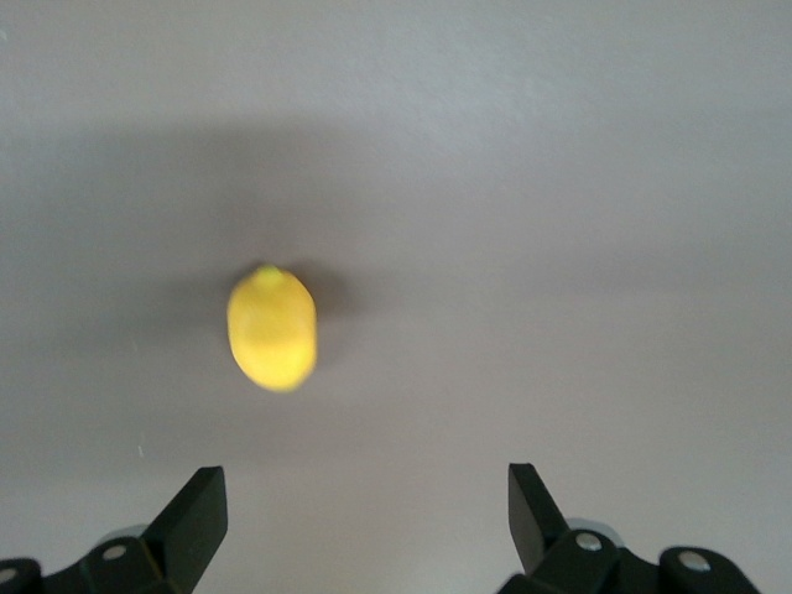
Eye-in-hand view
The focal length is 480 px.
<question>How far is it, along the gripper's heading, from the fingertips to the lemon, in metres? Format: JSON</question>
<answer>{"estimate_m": 0.159}</answer>
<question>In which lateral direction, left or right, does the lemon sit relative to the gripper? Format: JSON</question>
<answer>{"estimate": "left"}</answer>
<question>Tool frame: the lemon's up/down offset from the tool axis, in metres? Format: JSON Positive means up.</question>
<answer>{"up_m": 0.037}</answer>
